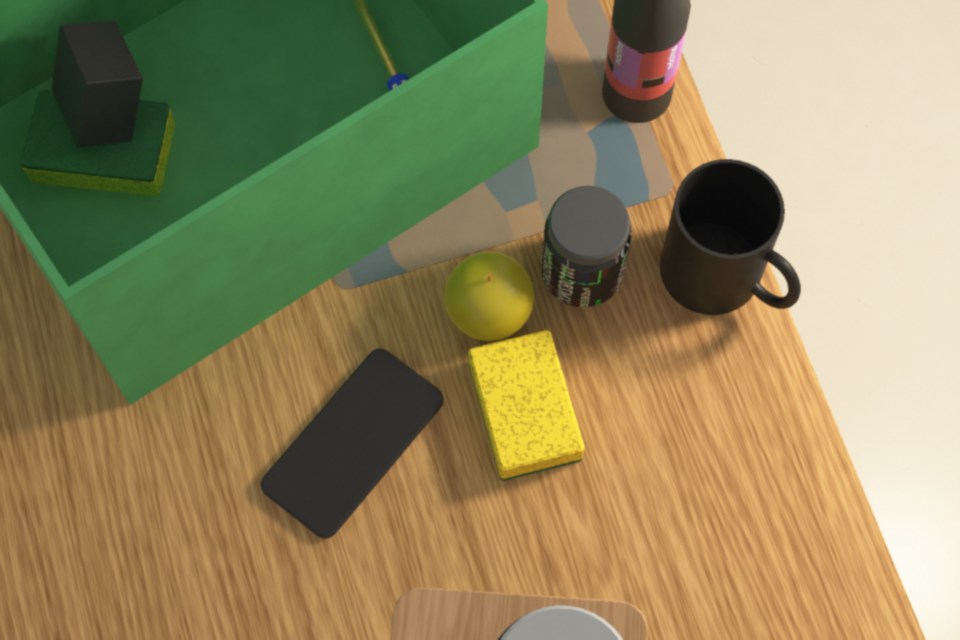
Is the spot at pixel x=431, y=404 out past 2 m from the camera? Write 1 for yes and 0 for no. 0
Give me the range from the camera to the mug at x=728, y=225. 1.36 m
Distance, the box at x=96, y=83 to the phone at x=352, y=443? 0.34 m
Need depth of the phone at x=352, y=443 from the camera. 1.29 m
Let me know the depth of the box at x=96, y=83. 1.29 m
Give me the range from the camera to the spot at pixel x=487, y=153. 1.34 m
